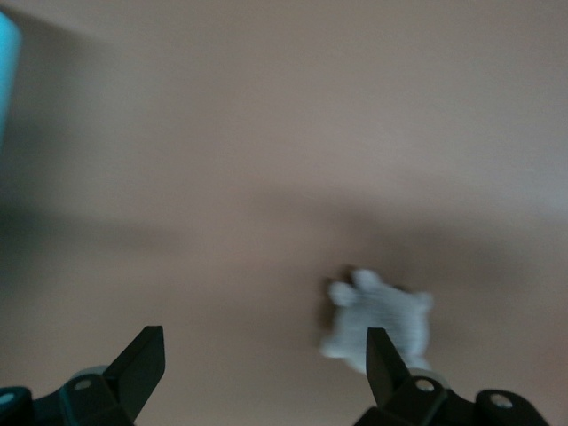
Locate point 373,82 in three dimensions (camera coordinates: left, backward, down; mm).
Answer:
(-85, -337, -132)

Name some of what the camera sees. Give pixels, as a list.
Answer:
- blue container [4, 72]

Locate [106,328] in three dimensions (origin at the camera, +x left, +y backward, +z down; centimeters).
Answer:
(17.6, -33.3, 10.9)

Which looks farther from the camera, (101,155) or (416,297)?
(416,297)

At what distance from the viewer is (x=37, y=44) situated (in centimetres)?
27.3

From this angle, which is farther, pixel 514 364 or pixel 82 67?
pixel 514 364

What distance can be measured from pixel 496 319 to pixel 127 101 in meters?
0.484

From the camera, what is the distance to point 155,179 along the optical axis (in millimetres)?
314

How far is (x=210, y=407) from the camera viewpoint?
0.375 metres

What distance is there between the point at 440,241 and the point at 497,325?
0.492ft

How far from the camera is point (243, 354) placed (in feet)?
1.213

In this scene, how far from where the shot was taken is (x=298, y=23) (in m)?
0.312

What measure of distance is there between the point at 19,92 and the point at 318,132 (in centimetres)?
25.5

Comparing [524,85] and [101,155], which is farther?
[524,85]

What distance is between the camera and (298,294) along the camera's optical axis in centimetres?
36.8

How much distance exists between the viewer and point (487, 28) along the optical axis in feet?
1.148

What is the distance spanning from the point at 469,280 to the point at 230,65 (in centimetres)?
35.9

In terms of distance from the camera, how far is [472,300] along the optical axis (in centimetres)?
41.7
